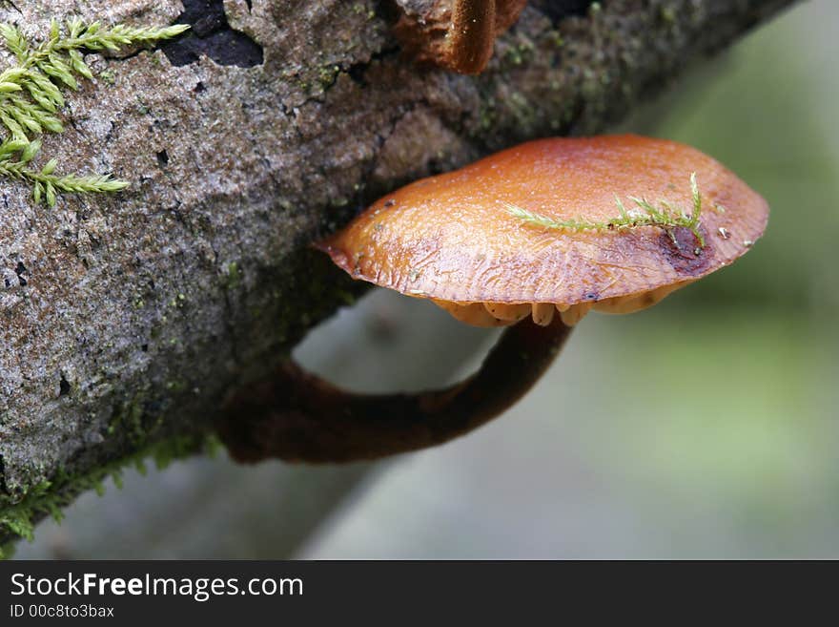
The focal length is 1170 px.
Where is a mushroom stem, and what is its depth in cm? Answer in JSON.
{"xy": [380, 419], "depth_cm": 11.1}
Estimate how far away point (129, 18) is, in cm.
8.8
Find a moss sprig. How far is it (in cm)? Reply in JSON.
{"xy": [630, 216], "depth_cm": 9.0}
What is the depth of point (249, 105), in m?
0.09
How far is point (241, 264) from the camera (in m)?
0.10
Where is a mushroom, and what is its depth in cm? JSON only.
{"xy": [505, 277], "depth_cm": 8.7}
